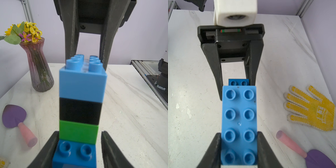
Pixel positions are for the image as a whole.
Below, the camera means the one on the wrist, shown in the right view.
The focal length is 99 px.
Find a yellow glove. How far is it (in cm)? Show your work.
Pixel: (317, 108)
Edge pixels: (314, 128), (323, 95)
Size in the image = √((323 − 314)² + (128 − 95)²) = 34 px
Real size ≈ 12.8 cm
Distance from the camera = focal length × real size / size in the image = 99 × 12.8 / 34 = 37.3 cm
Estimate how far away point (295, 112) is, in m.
0.35
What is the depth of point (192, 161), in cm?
28.2
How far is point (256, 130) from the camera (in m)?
0.09
